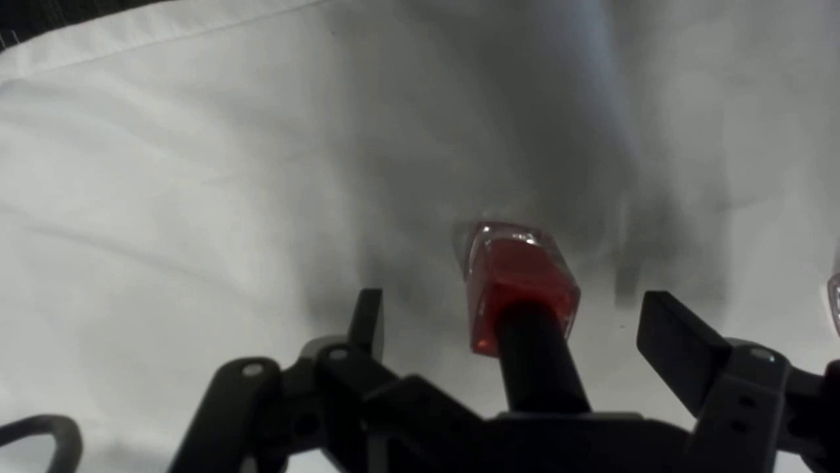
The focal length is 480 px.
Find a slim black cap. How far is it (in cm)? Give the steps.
Position in the image: (541, 367)
Edges: (501, 370), (570, 354)
Size in the image = sqrt((570 - 501)^2 + (370 - 354)^2) = 71 px
True size ≈ 1.7 cm
Depth = focal length * true size / size in the image = 480 * 1.7 / 71 = 11.5 cm
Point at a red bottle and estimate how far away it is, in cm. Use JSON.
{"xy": [518, 263], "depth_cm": 14.4}
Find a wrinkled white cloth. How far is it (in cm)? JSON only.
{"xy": [197, 230], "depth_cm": 17.2}
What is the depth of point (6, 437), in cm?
20.1
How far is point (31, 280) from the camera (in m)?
0.179
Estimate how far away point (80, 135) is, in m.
0.161
